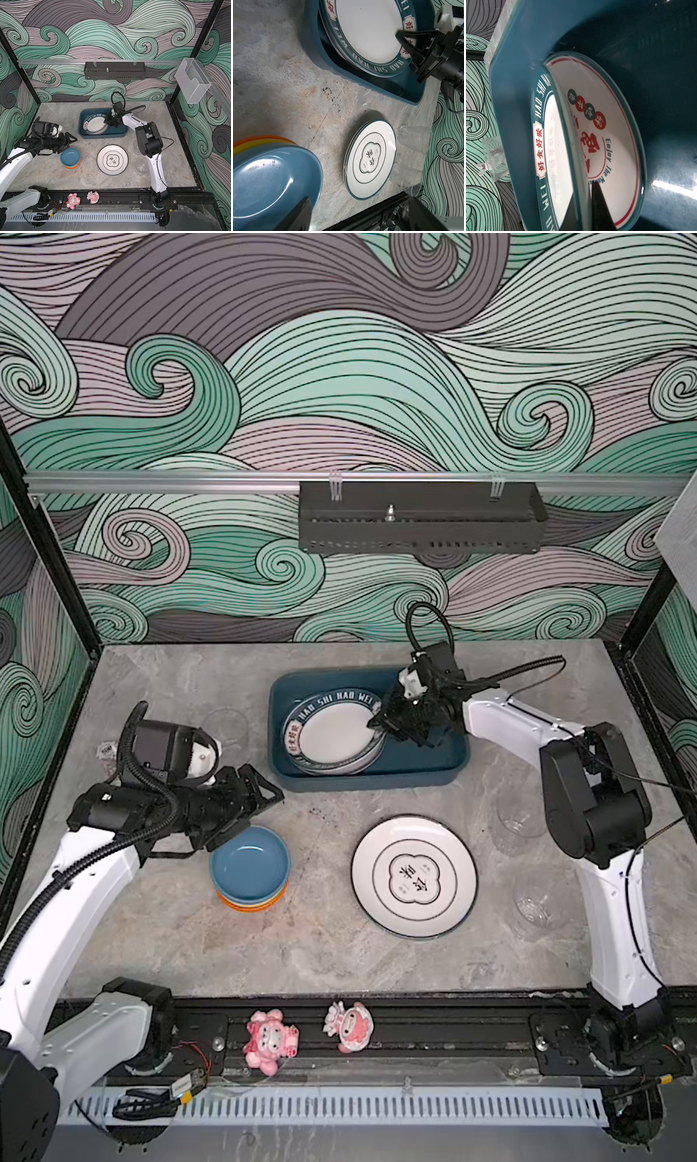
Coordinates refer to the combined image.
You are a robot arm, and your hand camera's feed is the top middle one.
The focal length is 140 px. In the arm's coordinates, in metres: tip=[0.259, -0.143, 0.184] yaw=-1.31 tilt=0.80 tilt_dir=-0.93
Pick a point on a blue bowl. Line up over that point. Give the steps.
Blue bowl: at (252, 185)
Spot straight below the gripper: (302, 159)
Offset right in the image ≈ -0.047 m
Offset up in the image ≈ -0.022 m
Image right, in the arm's axes = (cos(yaw), sin(yaw)) = (cos(-1.31), sin(-1.31)) = (0.258, -0.966)
Image up, in the arm's axes = (-sin(yaw), cos(yaw)) = (0.966, 0.258)
Move = offset right · image right + offset up · image up = -0.047 · (0.258, -0.966) + (-0.022) · (0.966, 0.258) = (-0.033, 0.040) m
New position = tip + move = (0.259, -0.143) + (-0.033, 0.040) = (0.226, -0.103) m
Distance to move = √((-0.033)² + 0.040²) = 0.052 m
Lined up to begin with (within 0.02 m)? 0.052 ≥ 0.02, so no
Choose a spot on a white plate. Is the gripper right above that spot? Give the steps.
White plate: at (370, 159)
Spot straight below the gripper: (302, 159)
Offset right in the image ≈ 0.208 m
Offset up in the image ≈ -0.092 m
Image right, in the arm's axes = (cos(yaw), sin(yaw)) = (cos(-1.31), sin(-1.31)) = (0.258, -0.966)
Image up, in the arm's axes = (-sin(yaw), cos(yaw)) = (0.966, 0.258)
Move = offset right · image right + offset up · image up = 0.208 · (0.258, -0.966) + (-0.092) · (0.966, 0.258) = (-0.035, -0.225) m
New position = tip + move = (0.259, -0.143) + (-0.035, -0.225) = (0.224, -0.368) m
Distance to move = √((-0.035)² + (-0.225)²) = 0.228 m
Lined up (within 0.02 m)? 0.228 ≥ 0.02, so no
